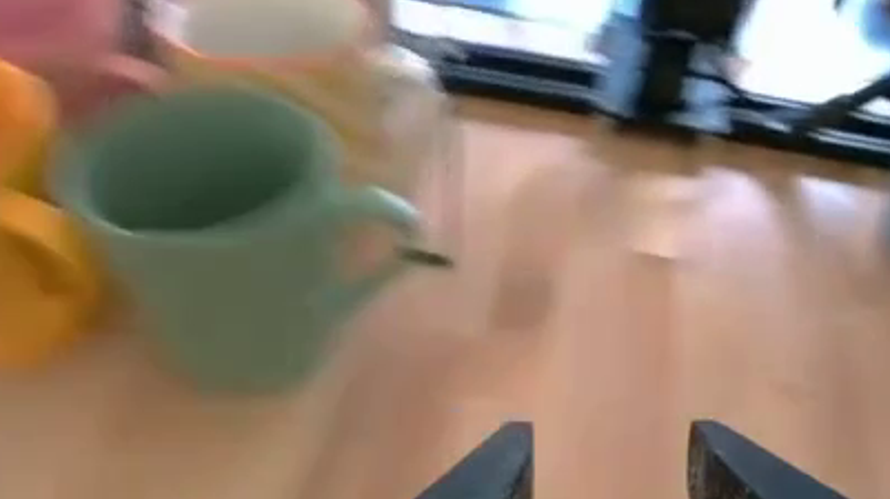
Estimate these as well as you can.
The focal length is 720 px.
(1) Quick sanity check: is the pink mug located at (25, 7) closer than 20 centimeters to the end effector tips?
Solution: no
